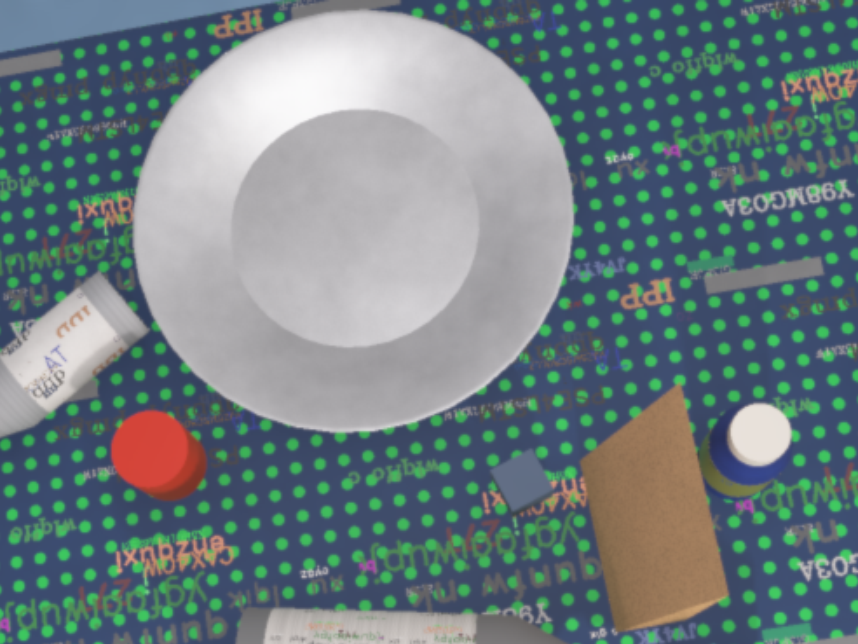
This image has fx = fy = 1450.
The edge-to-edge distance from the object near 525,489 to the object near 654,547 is 1.9 cm.
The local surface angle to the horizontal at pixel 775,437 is 0 deg.
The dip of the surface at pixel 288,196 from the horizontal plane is 0 deg.
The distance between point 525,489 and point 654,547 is 9.8 cm.
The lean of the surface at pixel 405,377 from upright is 67 deg.
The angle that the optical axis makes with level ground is 74 deg.
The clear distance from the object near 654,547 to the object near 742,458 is 2.4 cm.
